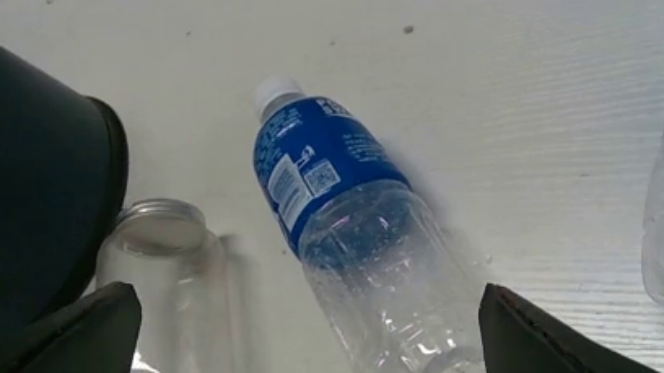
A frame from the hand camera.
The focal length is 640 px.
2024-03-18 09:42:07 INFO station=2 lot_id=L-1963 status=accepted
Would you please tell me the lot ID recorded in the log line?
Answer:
The lot ID is L-1963.
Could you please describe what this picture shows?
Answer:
A clear bottle with a blue label lies on a pale surface, with a clear jar with a silvery lid and a large dark object to its left, part of another clear object at the right edge, and dark gripper fingers at the bottom.
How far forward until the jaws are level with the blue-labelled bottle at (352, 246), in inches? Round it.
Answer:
The forward offset of the blue-labelled bottle at (352, 246) from the gripper's fingertips along the gripper's pointing direction is 4 inches.
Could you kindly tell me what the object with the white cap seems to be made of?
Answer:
It seems to be made of clear plastic.
